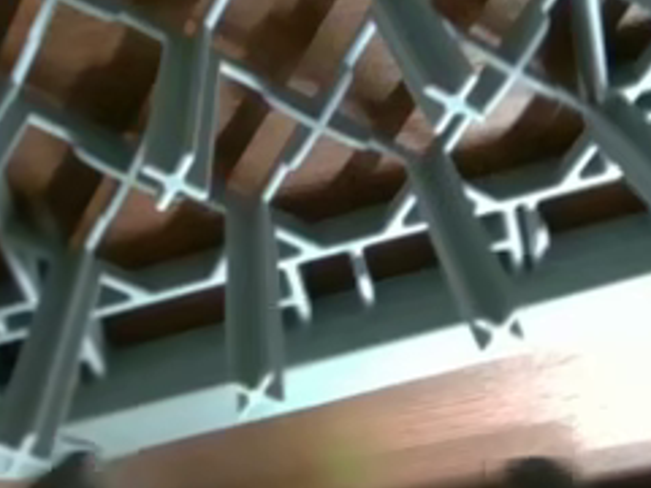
Depth estimate for pixel (614,172), please.
A) 545 mm
B) 1154 mm
C) 258 mm
D) 2443 mm

C

How far is pixel (210,359) away from pixel (614,172)?
A) 430 mm
B) 74 mm
C) 133 mm
D) 240 mm

C

Which is at a greater distance from the camera, pixel (52,329) or pixel (307,323)?
A) pixel (307,323)
B) pixel (52,329)

A

Depth estimate for pixel (44,66), please.
A) 241 mm
B) 119 mm

A

Distance of pixel (52,329) relative to pixel (307,323)?
A) 131 mm
B) 329 mm
C) 207 mm
D) 82 mm

D

For this image, determine the depth of pixel (55,109).
A) 128 mm
B) 242 mm

B

What is the distance between the camera and pixel (210,359)?
A) 468 mm
B) 161 mm
C) 797 mm
D) 275 mm

D

Give me the range from the camera to pixel (74,223).
A) 177 mm
B) 401 mm
C) 267 mm

C

